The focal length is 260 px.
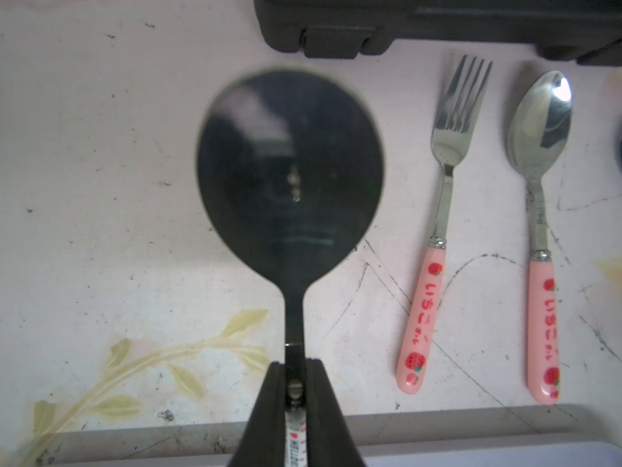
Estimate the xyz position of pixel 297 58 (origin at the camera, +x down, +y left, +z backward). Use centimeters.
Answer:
(-9.3, 0.8, -14.6)

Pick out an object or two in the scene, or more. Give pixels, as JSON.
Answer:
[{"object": "spoon", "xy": [290, 174]}]

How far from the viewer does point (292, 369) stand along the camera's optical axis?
0.317ft

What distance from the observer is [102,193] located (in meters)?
0.143

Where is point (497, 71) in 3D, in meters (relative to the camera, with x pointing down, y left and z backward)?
(-0.089, -0.109, -0.159)

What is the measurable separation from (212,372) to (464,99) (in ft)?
0.696

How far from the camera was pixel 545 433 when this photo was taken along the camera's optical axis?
17.8cm

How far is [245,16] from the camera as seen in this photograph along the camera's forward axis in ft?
0.470

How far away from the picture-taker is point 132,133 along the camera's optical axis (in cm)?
14.2

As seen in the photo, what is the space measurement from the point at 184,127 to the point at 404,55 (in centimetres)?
13.2

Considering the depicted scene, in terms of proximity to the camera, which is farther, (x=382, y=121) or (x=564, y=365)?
(x=564, y=365)

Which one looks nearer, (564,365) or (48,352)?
(48,352)

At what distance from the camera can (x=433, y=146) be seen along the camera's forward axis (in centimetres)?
15.8

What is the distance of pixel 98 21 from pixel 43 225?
112 mm

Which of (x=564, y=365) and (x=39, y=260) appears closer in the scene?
(x=39, y=260)

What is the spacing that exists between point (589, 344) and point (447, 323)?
3.66 inches

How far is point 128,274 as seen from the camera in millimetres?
147

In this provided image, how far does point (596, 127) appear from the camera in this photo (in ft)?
0.547
